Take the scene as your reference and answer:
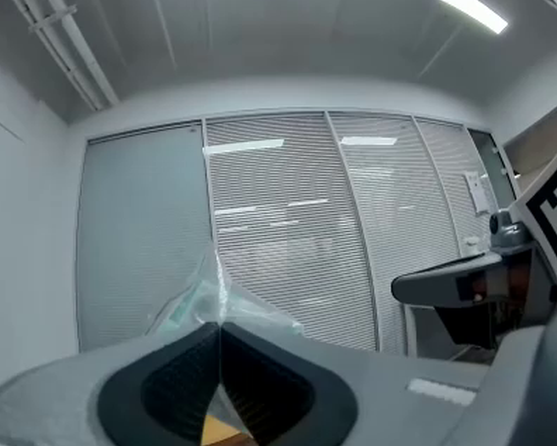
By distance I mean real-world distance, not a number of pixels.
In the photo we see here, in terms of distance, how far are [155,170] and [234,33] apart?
205.7 centimetres

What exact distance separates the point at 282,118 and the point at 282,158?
423mm

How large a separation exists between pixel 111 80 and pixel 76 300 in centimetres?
222.7

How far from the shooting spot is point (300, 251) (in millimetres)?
1537

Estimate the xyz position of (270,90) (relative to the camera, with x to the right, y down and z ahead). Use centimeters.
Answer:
(-2.2, -126.8, 187.1)

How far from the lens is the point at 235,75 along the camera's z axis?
1844 millimetres

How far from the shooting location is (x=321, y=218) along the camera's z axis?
5.380ft

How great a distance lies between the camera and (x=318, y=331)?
1.423 m

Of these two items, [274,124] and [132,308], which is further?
[274,124]

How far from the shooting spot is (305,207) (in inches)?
64.32

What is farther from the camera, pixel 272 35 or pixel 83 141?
pixel 272 35

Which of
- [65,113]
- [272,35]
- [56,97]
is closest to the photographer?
[56,97]

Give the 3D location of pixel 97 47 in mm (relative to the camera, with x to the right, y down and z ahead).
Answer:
(-1826, -1994, 1348)

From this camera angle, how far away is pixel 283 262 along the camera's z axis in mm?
1487

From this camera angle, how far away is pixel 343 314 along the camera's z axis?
4.907 feet

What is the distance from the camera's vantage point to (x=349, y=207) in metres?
1.725

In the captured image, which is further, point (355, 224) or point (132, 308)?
point (355, 224)

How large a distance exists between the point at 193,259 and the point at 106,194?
89.2cm

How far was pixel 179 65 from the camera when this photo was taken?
5.742ft

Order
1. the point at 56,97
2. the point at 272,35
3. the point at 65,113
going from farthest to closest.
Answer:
1. the point at 272,35
2. the point at 65,113
3. the point at 56,97

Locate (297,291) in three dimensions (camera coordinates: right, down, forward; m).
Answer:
(0.141, 0.472, 1.459)

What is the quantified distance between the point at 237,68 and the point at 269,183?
1358 millimetres

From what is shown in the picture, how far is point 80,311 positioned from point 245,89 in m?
2.372
